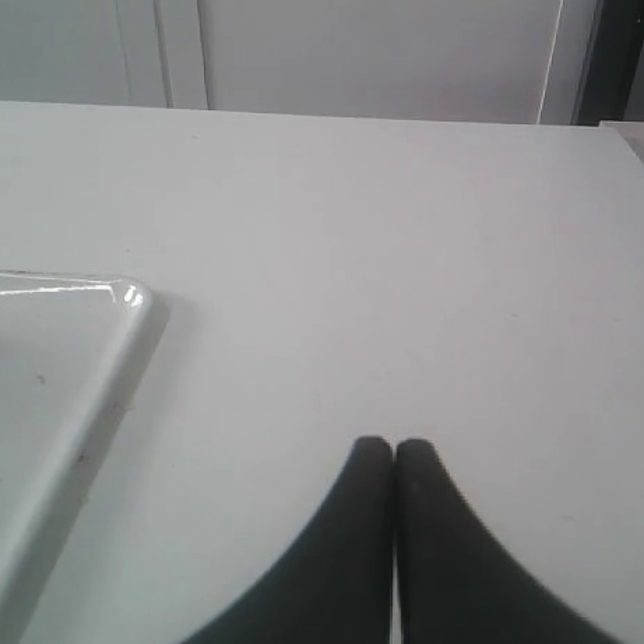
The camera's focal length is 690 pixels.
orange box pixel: not in this picture
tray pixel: (x=97, y=386)
